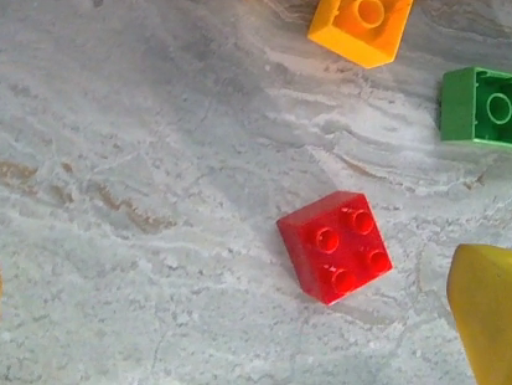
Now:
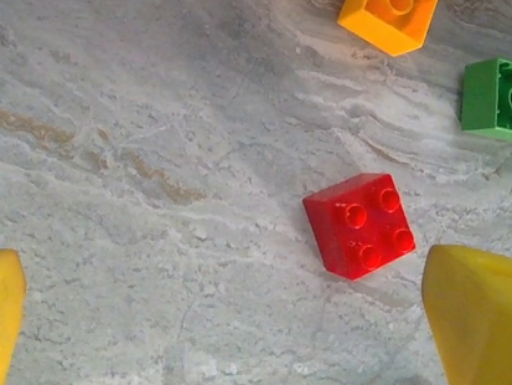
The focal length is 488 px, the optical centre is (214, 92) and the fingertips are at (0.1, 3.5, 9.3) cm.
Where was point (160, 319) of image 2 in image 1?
[133, 352]
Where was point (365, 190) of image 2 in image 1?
[337, 212]
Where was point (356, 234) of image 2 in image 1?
[329, 258]
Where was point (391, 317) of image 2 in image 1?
[371, 335]
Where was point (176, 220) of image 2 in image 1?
[146, 250]
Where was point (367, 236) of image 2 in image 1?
[341, 260]
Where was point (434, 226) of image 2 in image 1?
[415, 240]
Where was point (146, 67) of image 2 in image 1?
[109, 95]
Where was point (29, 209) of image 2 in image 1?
out of view
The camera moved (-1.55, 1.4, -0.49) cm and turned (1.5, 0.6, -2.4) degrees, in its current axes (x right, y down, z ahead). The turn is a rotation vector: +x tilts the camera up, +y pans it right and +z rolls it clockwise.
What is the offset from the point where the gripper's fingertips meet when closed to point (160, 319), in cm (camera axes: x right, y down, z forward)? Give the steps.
Same point in image 1: (133, 352)
Lens distortion: small
Corrected for the turn = (133, 352) rotated by (-1.5, -0.6, 2.4) degrees = (115, 365)
Disparity in y = 365 − 319 = 46 px
Pixels from centre = 365 − 92 = 273 px
Depth = (focal length × move down − pixels from centre × move ahead) / disparity = (488 × 1.4 − 273 × (-0.49)) / 46 = (683.2 − (-133.77)) / 46 = 816.97 / 46 = 17.8 cm
Right of the camera = (x − centre x) × depth / focal length = (160 − 214) × 17.8 / 488 = -2.0 cm
Down from the camera = (y − centre y) × depth / focal length = (319 − 92) × 17.8 / 488 = 8.3 cm
Offset = (right, down, depth) − fingertips = (-2.0, 8.3, 17.8) − (0.1, 3.5, 9.3) = (-2.1, 4.8, 8.5) cm
Between the fingers? no
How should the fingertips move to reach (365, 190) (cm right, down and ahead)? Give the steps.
Same point in image 1: (337, 212)
Lens distortion: small
Corrected for the turn = (337, 212) rotated by (-1.5, -0.6, 2.4) degrees = (327, 230)
Disparity in y = 230 − 190 = 40 px
Pixels from centre = 230 − 92 = 138 px
Depth = (focal length × move down − pixels from centre × move ahead) / disparity = (488 × 1.4 − 138 × (-0.49)) / 40 = (683.2 − (-67.62)) / 40 = 750.82 / 40 = 18.8 cm
Right of the camera = (x − centre x) × depth / focal length = (365 − 214) × 18.8 / 488 = 5.8 cm
Down from the camera = (y − centre y) × depth / focal length = (190 − 92) × 18.8 / 488 = 3.8 cm
Offset = (right, down, depth) − fingertips = (5.8, 3.8, 18.8) − (0.1, 3.5, 9.3) = (5.7, 0.3, 9.5) cm
Between the fingers? no
